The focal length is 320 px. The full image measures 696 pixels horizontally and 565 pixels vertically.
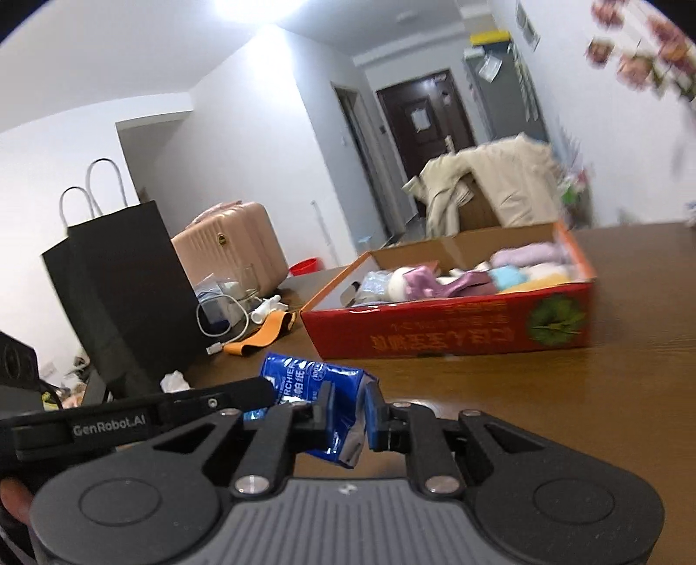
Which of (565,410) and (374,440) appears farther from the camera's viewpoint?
(565,410)

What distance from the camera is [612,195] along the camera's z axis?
3.523 feet

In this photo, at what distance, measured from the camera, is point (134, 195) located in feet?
7.631

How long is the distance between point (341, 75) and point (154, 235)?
151.22 inches

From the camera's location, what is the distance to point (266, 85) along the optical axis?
243.0 centimetres

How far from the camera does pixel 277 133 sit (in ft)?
8.716

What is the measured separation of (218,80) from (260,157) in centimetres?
108.8

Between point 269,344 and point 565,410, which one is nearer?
point 565,410

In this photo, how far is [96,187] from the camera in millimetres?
1972

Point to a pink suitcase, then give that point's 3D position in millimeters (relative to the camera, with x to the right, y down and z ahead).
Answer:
(231, 248), at (-263, -144, 673)

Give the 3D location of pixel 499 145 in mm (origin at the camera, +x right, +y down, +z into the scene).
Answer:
(528, -592, 943)

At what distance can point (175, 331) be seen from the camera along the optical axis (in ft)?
1.805

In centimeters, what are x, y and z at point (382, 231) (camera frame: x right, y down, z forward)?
(37.6, -94.6, 366.9)

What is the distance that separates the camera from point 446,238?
1.652ft

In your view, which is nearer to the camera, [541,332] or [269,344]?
[541,332]

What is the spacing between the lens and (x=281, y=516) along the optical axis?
0.047 m

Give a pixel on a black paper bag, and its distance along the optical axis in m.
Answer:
(122, 287), 0.440 m

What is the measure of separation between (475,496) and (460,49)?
5003 mm

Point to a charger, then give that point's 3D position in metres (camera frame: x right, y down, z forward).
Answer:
(215, 348), at (-0.249, 0.066, 0.560)

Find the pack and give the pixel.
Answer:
(313, 387)

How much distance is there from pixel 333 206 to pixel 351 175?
0.550 metres
